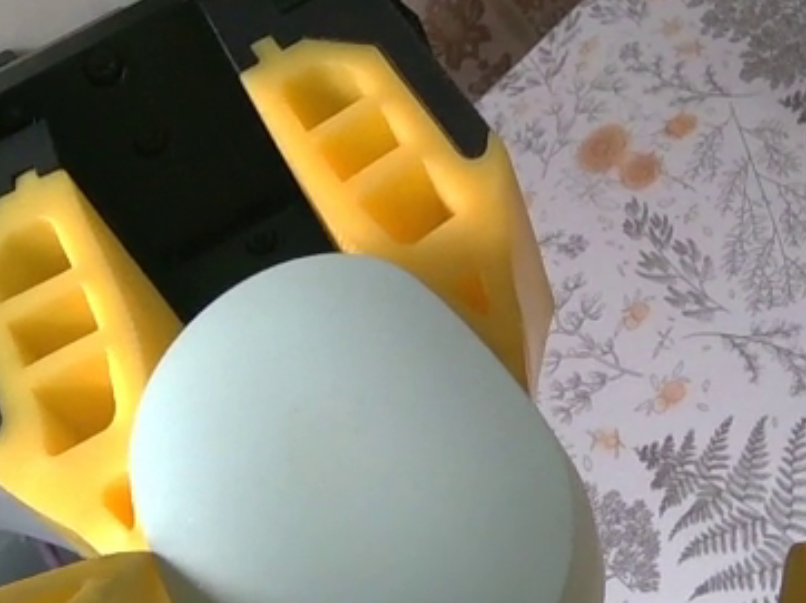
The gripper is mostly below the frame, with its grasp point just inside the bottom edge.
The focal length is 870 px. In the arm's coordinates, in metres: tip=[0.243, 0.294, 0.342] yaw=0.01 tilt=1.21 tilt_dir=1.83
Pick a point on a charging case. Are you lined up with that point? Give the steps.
Charging case: at (352, 503)
Where the gripper would land if it went straight down: (478, 588)
Error right in the picture: about 0.000 m
Error up in the picture: about 0.002 m
Picture right, in the arm's axes = (cos(yaw), sin(yaw)) = (cos(0.01), sin(0.01)) = (1.000, 0.010)
Picture up, in the arm's axes = (-sin(yaw), cos(yaw)) = (-0.010, 1.000)
Move = error right * picture right + error up * picture up = 0.000 * (1.000, 0.010) + 0.002 * (-0.010, 1.000) = (0.000, 0.002) m
Goal = tip + move = (0.243, 0.294) + (0.000, 0.002) = (0.243, 0.296) m
Distance to move = sqrt(0.000^2 + 0.002^2) = 0.002 m
Lined up (within 0.02 m)? 0.002 < 0.02, so yes
